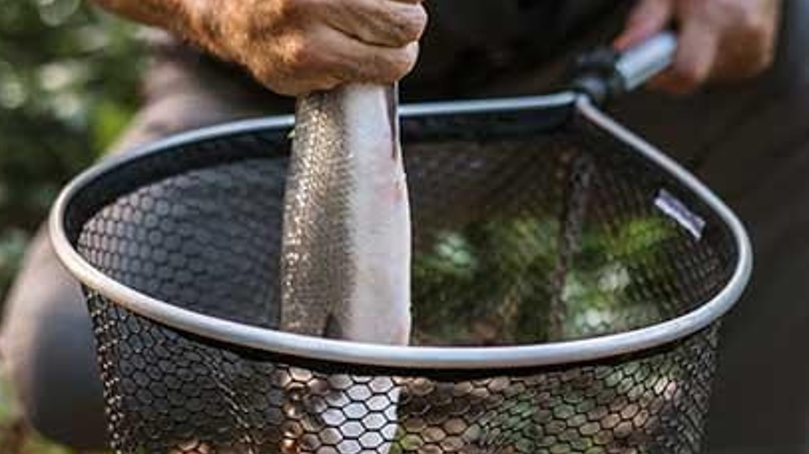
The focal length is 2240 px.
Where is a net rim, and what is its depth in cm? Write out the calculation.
Pixel: (413, 355)
Edges: (60, 259), (748, 271)
Apparent span = sqrt((748 - 60)^2 + (271 - 259)^2) = 688 px
Actual span ≈ 37.7 cm
Distance = focal length * actual span / apparent span = 2240 * 37.7 / 688 = 122.7 cm
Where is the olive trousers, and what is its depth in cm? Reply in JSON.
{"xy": [730, 138], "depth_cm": 182.1}
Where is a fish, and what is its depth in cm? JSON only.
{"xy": [343, 299], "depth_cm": 134.3}
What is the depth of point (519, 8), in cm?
180.8
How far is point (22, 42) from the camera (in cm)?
266.7
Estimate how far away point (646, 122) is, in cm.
181.3
